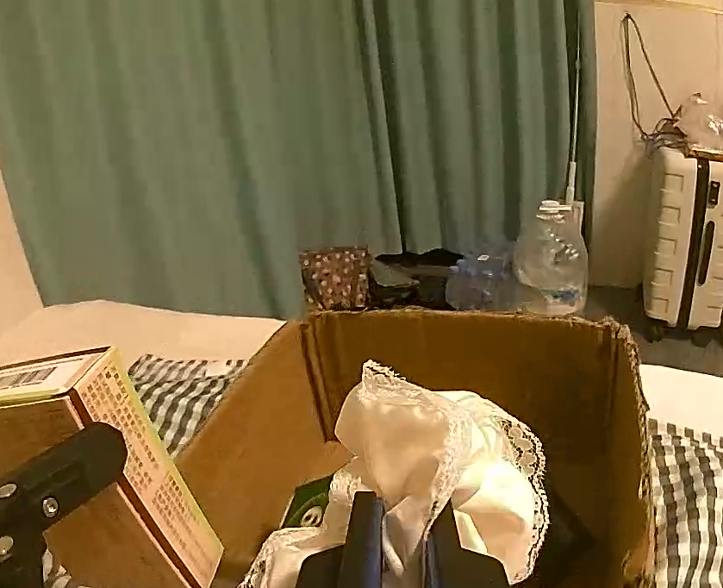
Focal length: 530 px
[request] Can you measure the carton seen at [573, 380] to the spot at pixel [425, 96]? Answer in centimeters. Tell me briefly.
[reply] I'd say 192.0 cm.
[request] How far into the scene is the carton seen at [573, 380], counting from the camera? Answer in centimeters. Tell me briefly.
[reply] The carton seen at [573, 380] sits about 37.4 cm away.
[request] Estimate the camera's range to the spot at pixel [542, 412]. Answer in centimeters. Tell me briefly.
[reply] 39.5 cm or so.
[request] depth from camera for the spot at pixel [291, 10]
Answer in centimeters. Tell me briefly.
[reply] The depth is 163.1 cm.
[request] Of the spot at pixel [682, 195] and the spot at pixel [605, 449], which is a longer way from the camera? Tell me briefly.
[reply] The spot at pixel [682, 195].
[request] Tell me by how much the spot at pixel [701, 113] is farther from the camera than the spot at pixel [278, 488]. Answer in centimeters. Tell me briefly.
[reply] 97.1 cm farther.
